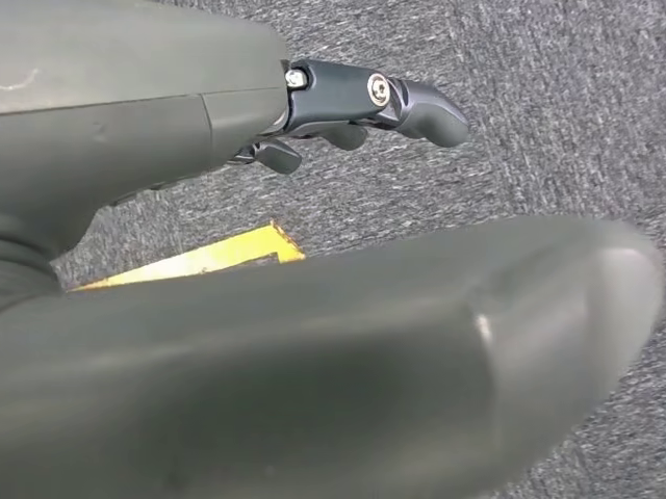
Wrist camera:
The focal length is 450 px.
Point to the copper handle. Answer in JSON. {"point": null}
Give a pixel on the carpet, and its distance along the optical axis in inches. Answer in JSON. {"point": [646, 125], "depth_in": 14.6}
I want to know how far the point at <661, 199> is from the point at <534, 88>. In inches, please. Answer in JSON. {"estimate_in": 5.7}
